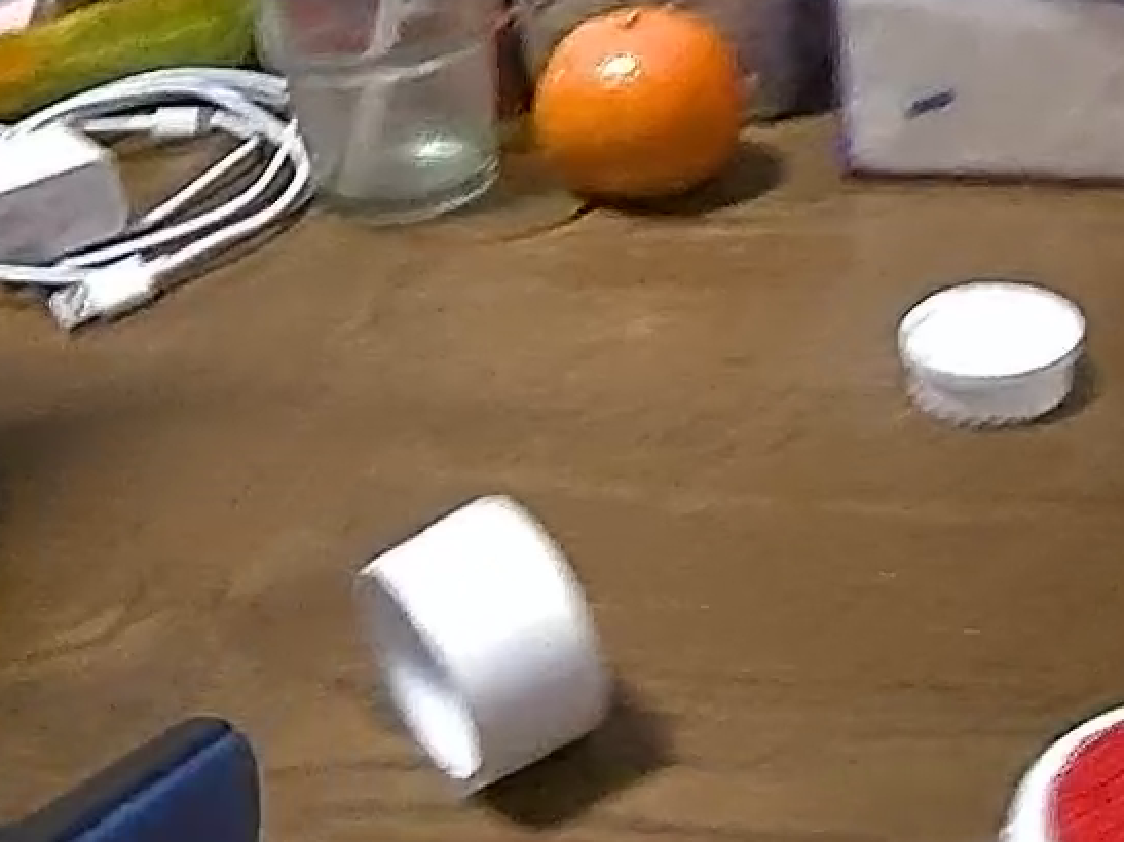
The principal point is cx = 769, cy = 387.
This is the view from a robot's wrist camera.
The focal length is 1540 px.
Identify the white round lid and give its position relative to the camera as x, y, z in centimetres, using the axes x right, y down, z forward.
5.5, 0.0, 35.0

